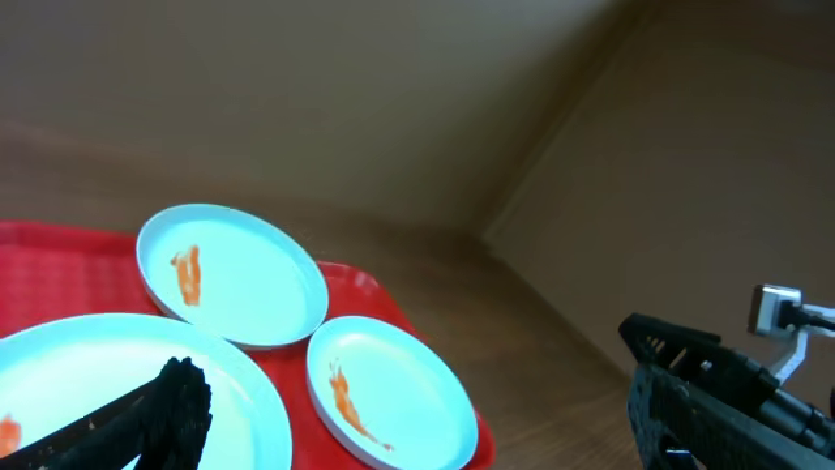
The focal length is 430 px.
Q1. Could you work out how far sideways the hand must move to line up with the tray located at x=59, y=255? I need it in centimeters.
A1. left: 28.5

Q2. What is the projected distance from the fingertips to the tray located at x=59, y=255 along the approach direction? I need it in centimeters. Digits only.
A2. 22.1

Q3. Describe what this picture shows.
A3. A wrist-level view shows three pale dishes with orange smears on and around a red tray on a brown surface, with dark gripper parts at the left and right edges.

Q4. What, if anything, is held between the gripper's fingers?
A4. The gripper does not appear to be holding anything.

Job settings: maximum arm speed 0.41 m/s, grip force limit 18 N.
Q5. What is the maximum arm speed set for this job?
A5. 0.41 m/s

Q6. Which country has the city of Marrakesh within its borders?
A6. Marrakesh is in Morocco.

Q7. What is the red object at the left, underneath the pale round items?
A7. It is a red tray.

